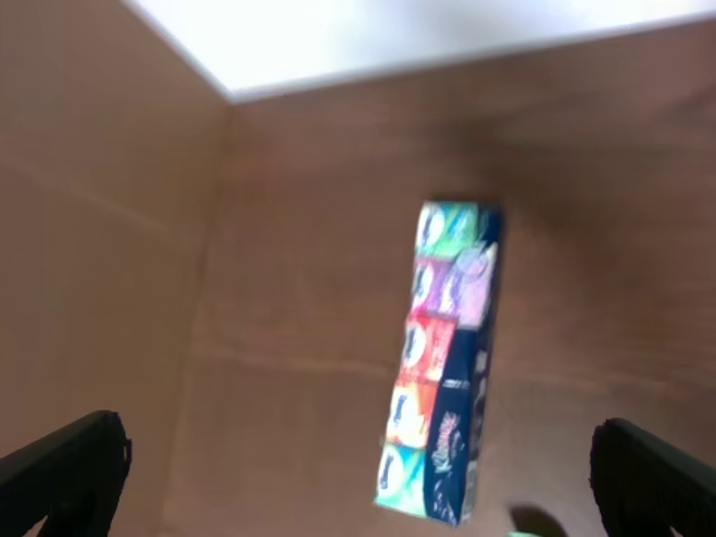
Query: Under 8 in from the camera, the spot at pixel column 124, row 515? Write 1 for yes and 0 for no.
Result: 0
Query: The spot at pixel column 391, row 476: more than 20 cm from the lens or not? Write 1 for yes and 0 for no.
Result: 1
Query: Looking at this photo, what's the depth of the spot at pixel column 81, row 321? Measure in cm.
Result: Approximately 46.6 cm.
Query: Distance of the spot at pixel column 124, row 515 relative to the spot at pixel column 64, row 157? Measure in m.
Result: Straight line: 0.368 m.
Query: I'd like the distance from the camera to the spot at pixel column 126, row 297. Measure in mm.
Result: 512 mm.
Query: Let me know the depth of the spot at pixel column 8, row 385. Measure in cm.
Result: Roughly 40.8 cm.
